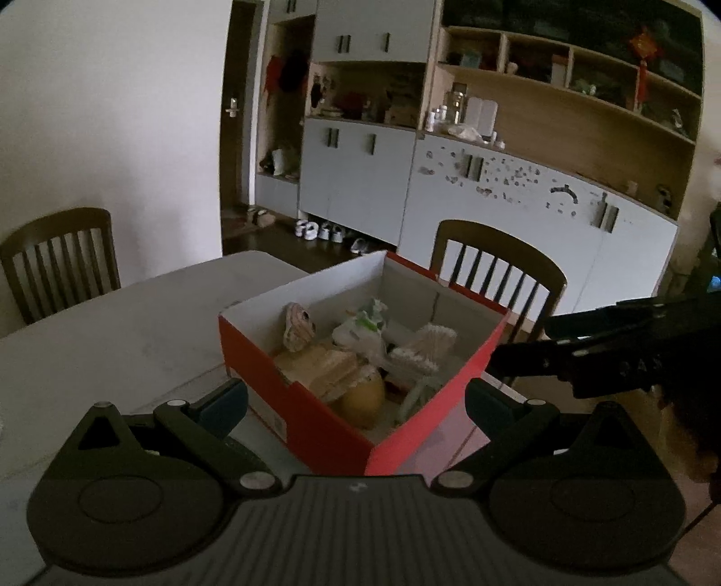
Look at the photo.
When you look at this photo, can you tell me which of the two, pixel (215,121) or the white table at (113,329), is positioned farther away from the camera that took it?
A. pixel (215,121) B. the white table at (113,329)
A.
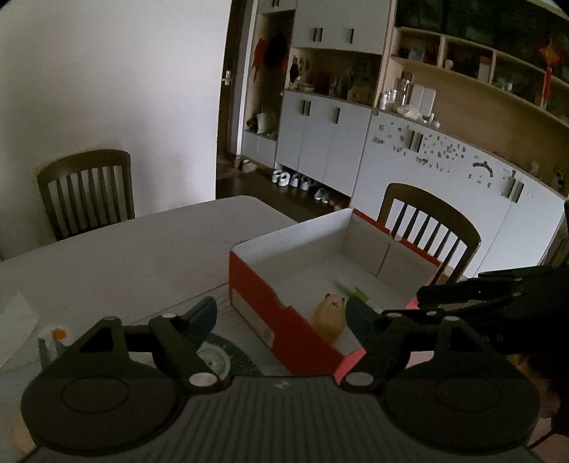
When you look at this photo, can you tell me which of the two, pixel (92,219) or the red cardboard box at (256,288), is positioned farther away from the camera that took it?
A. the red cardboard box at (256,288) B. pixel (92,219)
B.
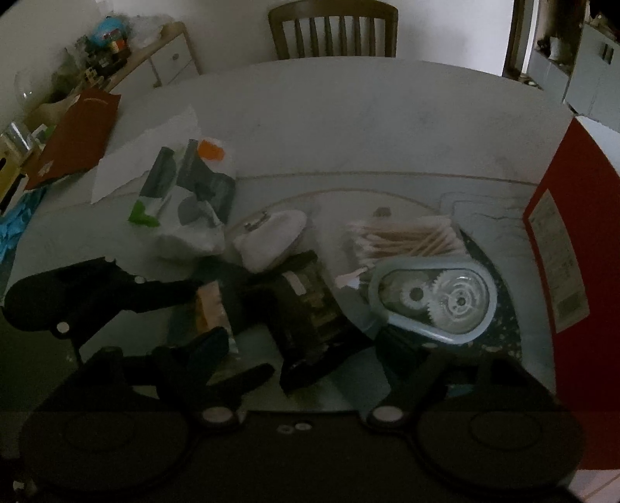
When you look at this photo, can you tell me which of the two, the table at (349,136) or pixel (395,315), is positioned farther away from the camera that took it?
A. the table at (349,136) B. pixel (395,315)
A.
